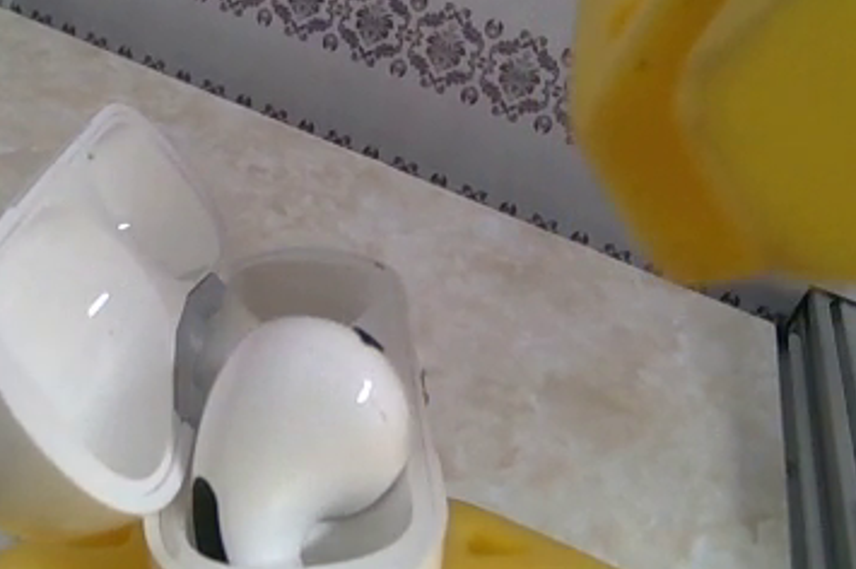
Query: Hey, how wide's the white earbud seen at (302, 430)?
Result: ~1.5 centimeters.
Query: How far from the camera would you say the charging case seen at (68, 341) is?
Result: ~6.7 centimeters.
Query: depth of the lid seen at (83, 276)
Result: ~7.4 centimeters.
